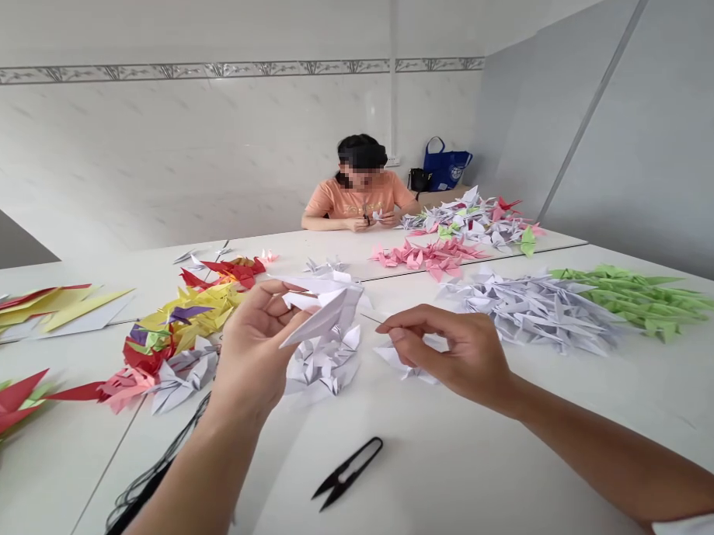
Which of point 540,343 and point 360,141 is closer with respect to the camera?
point 540,343

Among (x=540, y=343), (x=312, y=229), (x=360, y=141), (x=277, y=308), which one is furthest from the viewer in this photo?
(x=312, y=229)

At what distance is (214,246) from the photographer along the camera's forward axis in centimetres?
103.3

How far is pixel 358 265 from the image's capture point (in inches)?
29.47

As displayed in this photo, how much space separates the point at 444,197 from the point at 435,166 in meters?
0.328

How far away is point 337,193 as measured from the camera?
3.943 feet

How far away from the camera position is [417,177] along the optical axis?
2.096 m

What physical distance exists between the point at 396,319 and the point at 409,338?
0.020m

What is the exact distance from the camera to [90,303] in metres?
0.694

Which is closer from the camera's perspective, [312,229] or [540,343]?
[540,343]

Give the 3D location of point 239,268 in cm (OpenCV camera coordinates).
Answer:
(-35.1, 0.3, 73.3)

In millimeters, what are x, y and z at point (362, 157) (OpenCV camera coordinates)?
(21, -575, 988)

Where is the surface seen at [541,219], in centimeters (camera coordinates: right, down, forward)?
(120.9, -41.6, 162.8)

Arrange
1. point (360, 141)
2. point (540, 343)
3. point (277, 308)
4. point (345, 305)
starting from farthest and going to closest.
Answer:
point (360, 141)
point (540, 343)
point (277, 308)
point (345, 305)

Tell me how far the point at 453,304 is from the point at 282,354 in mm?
464

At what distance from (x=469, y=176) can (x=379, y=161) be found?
1.665m

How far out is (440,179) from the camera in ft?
6.659

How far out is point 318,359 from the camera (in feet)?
1.401

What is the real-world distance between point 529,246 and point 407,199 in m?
0.674

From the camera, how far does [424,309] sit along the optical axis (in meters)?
0.186

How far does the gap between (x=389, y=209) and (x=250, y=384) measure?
1.264m

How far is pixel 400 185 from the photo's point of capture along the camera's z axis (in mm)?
1244
